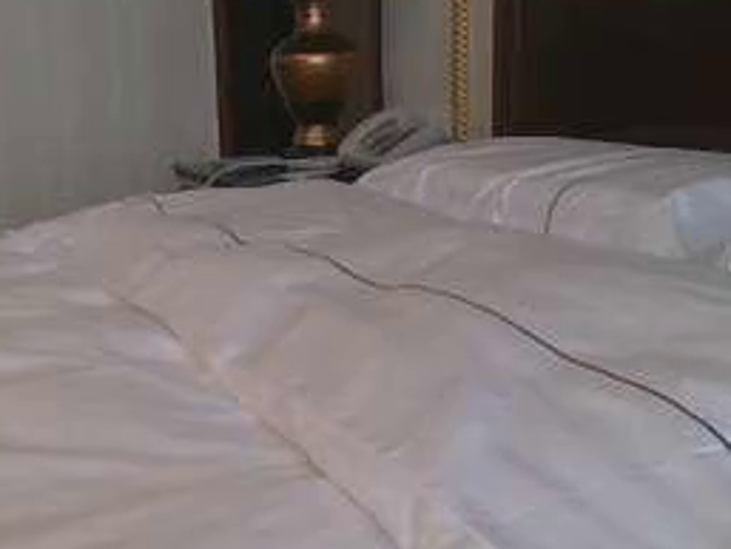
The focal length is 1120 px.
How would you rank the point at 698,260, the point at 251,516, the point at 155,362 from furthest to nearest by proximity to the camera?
1. the point at 698,260
2. the point at 155,362
3. the point at 251,516

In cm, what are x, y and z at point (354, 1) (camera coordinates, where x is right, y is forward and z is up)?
(-3.3, 276.4, 66.2)

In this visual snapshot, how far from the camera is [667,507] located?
1.951ft

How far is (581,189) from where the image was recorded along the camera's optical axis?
1.61m

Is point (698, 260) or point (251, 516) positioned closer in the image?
point (251, 516)

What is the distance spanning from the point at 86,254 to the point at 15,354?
1.610ft

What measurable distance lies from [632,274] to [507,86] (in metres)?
1.43

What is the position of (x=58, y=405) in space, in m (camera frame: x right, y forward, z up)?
(-0.242, 0.854, -0.103)

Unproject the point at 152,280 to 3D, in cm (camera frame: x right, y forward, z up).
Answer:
(-23.1, 119.0, -0.6)

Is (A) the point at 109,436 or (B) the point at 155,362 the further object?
(B) the point at 155,362

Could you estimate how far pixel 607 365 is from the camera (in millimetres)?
759

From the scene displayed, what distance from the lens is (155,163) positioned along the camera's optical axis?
3848mm

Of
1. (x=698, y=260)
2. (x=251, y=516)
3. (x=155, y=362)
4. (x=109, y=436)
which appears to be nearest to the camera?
(x=251, y=516)

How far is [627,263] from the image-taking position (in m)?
1.02

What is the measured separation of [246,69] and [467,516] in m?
3.33

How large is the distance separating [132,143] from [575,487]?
3.36 metres

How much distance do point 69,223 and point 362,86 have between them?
1.15 m

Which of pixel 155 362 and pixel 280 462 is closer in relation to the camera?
pixel 280 462

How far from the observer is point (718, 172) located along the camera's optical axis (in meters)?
1.60

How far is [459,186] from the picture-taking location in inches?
72.02

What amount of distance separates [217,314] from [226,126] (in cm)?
293.0

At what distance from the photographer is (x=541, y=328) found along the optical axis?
2.740ft

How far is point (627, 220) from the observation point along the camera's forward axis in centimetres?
150.0
